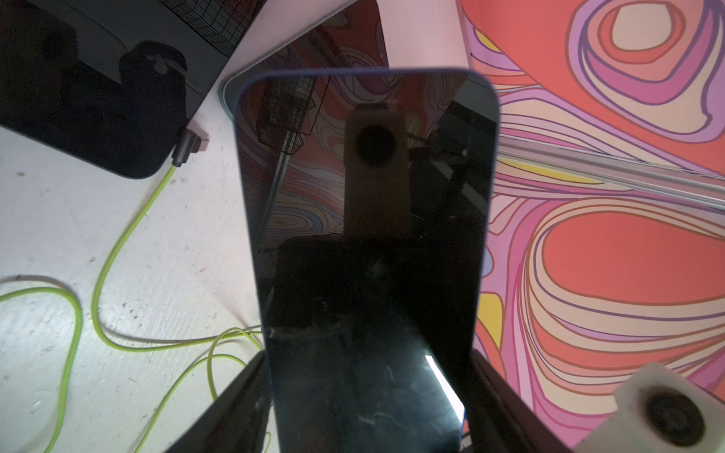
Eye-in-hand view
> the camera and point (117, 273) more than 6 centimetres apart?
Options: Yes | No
Yes
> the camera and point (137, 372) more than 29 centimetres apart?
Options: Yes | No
No
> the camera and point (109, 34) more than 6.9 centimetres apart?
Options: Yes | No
Yes
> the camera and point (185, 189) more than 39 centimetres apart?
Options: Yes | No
No
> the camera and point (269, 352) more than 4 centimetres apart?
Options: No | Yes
Yes
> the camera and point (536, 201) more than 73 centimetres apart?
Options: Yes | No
No
